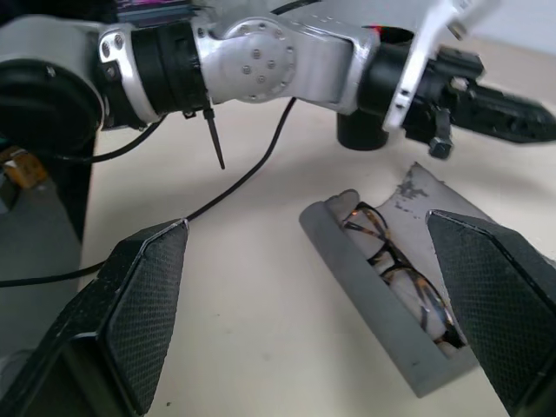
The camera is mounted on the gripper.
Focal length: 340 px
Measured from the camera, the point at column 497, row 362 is 0.070 m away.
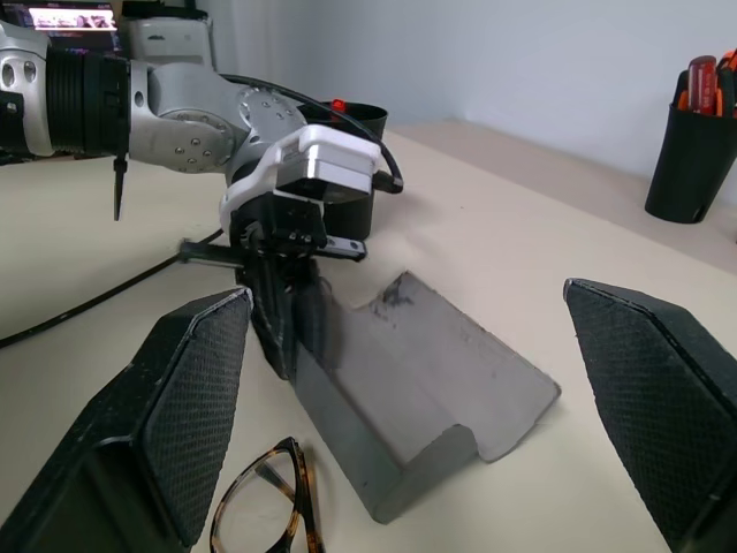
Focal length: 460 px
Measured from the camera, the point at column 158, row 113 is 0.265 m away.
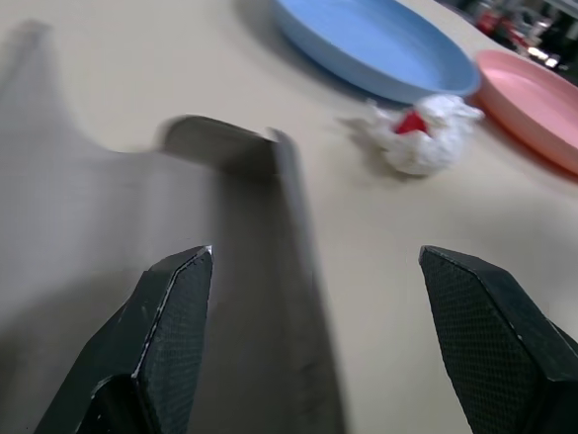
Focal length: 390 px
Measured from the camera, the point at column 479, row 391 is 0.073 m away.
